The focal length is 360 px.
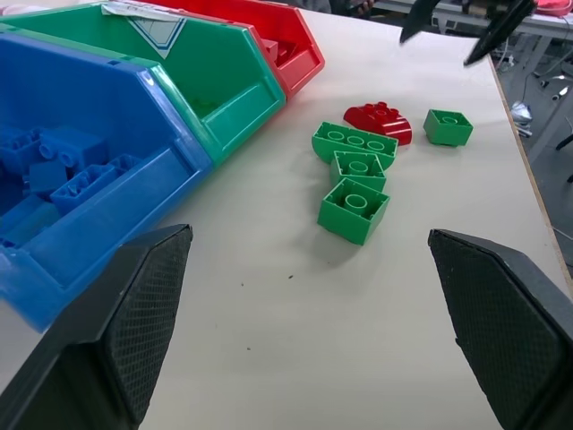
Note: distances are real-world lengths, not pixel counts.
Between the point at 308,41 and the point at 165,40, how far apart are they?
0.149 metres

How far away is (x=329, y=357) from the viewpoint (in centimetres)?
15.5

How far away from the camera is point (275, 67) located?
293mm

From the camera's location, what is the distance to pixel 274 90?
286 mm

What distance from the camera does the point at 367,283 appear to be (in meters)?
0.190

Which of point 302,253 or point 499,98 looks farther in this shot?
point 499,98

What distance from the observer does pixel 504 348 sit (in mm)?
69

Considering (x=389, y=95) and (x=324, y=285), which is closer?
(x=324, y=285)

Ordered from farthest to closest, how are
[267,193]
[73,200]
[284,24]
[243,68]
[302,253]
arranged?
[284,24] → [243,68] → [267,193] → [302,253] → [73,200]

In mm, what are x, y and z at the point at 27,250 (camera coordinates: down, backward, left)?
(13, -127, 94)

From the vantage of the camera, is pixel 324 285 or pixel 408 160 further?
pixel 408 160

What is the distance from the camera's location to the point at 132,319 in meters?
0.065

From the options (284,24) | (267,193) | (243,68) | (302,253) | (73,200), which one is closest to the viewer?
(73,200)

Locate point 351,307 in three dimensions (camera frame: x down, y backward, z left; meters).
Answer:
(0.047, -0.178, -0.033)

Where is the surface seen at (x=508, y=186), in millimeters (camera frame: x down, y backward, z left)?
(-23, -278, -178)

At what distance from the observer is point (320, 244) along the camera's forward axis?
0.210 meters

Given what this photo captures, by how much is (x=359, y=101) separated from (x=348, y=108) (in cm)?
4.9

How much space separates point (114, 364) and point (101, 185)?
0.472 feet

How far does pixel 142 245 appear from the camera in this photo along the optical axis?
0.255ft

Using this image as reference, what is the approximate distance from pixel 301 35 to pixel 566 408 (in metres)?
0.386

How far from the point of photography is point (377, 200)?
21.7 cm

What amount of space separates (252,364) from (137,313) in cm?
9.5

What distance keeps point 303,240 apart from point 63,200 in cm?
12.7
